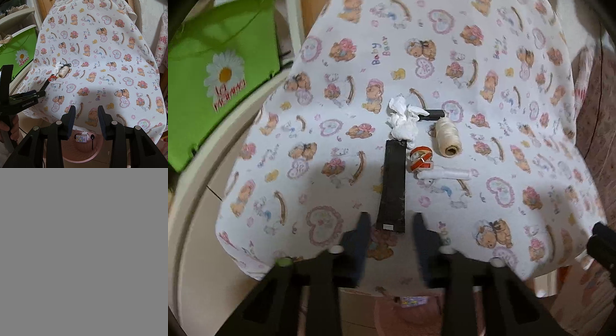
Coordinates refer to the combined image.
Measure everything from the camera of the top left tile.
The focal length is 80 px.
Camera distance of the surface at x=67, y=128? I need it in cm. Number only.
7.0
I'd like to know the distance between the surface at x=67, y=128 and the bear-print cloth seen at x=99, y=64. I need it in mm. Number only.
254
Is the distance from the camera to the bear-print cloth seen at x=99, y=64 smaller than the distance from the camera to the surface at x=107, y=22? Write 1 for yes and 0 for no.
0
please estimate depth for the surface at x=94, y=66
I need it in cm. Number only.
28.5
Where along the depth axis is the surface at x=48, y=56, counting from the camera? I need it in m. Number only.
0.333
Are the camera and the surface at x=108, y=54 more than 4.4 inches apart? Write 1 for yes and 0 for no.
1
